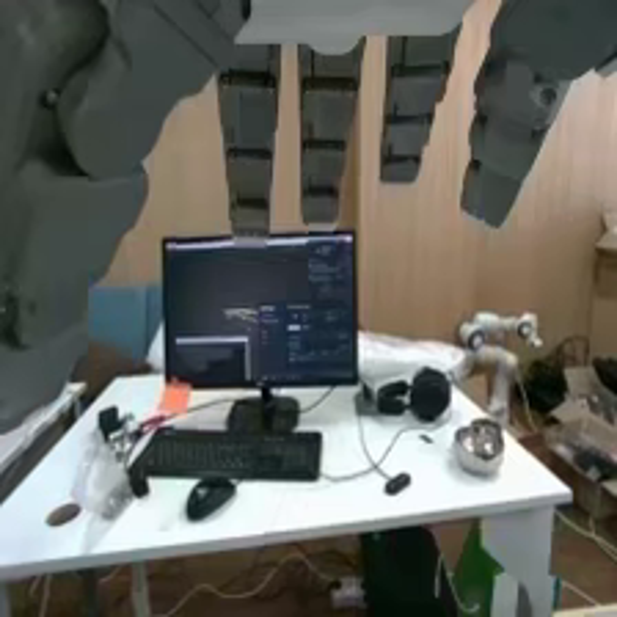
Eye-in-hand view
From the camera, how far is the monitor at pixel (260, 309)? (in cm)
Around 104.7 centimetres.

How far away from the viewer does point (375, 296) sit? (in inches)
Around 104.7 inches.

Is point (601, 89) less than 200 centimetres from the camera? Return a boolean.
False

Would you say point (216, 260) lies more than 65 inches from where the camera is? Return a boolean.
False

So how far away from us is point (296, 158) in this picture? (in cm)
Around 266.1 centimetres.

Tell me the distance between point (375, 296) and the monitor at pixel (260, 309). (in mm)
Around 1719 millimetres.

